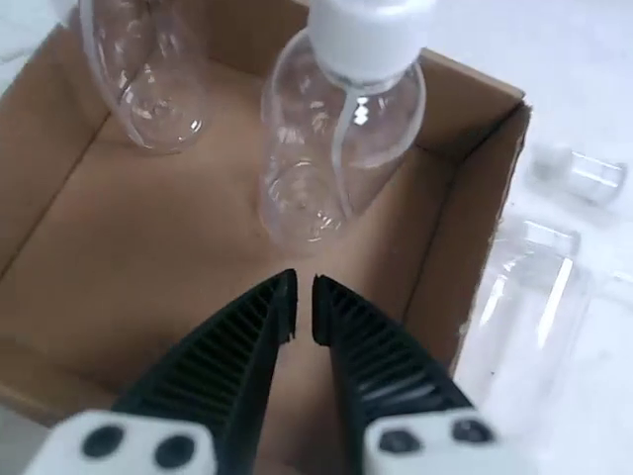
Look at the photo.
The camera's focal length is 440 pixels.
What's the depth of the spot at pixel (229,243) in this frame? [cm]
19.0 centimeters.
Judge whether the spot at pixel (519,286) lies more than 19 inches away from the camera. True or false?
False.
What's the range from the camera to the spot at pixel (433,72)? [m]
0.171 meters.
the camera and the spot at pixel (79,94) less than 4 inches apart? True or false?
False.
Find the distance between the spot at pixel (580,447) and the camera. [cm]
18.2 centimeters.
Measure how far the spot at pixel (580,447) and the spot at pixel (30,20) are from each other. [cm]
31.2 centimeters.
